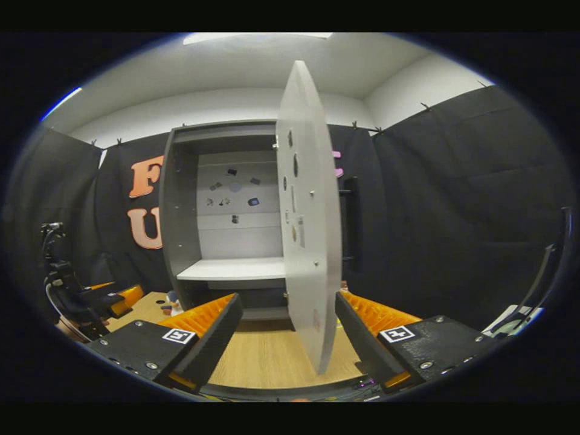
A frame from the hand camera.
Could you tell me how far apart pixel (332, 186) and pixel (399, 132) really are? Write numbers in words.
One hundred thirty centimetres.

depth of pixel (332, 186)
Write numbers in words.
Eighteen centimetres.

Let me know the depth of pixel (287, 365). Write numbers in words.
Forty-two centimetres.

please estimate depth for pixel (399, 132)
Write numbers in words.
One hundred five centimetres.

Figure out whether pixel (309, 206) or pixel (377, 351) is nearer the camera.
Pixel (377, 351).

